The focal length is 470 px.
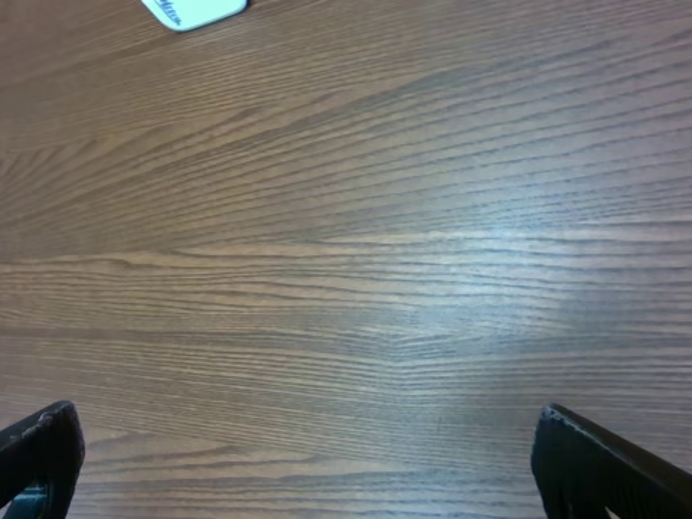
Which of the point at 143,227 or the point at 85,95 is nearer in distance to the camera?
the point at 143,227

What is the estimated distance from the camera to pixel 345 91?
0.375 meters

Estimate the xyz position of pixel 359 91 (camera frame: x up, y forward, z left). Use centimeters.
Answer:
(13.3, 37.1, -1.0)

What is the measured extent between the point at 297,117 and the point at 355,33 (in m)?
0.081

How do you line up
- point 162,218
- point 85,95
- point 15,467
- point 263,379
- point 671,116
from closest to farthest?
1. point 15,467
2. point 671,116
3. point 263,379
4. point 162,218
5. point 85,95

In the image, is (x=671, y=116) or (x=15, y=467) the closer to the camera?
(x=15, y=467)

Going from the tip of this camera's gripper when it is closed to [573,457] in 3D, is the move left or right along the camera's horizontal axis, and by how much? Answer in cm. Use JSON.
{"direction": "right", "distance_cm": 4.8}

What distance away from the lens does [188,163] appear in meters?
0.416

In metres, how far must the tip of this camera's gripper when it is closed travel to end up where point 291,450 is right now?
0.286

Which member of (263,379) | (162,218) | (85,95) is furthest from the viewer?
(85,95)

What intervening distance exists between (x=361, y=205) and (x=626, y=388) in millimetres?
208

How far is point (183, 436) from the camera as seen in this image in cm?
38.7

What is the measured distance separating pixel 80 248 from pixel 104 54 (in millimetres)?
206

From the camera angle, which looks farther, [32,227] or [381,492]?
[32,227]

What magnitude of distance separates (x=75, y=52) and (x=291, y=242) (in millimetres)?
343

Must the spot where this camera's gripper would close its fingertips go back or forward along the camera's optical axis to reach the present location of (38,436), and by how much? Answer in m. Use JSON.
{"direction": "back", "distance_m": 0.018}

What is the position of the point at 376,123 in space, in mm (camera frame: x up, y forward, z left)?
(105, 364, -23)

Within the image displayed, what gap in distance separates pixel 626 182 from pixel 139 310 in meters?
0.393

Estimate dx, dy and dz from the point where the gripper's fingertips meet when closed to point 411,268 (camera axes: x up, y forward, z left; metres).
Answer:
(0.028, 0.249, -0.055)

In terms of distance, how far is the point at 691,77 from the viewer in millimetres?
305

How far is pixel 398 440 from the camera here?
333mm

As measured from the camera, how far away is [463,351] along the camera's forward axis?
32.6 centimetres

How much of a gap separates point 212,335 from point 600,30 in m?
0.361

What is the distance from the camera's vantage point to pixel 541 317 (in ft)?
1.031

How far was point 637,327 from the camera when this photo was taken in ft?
0.977

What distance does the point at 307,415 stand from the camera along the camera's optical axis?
1.164 ft

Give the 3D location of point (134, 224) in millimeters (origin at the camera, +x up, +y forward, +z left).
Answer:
(34, 428, 201)
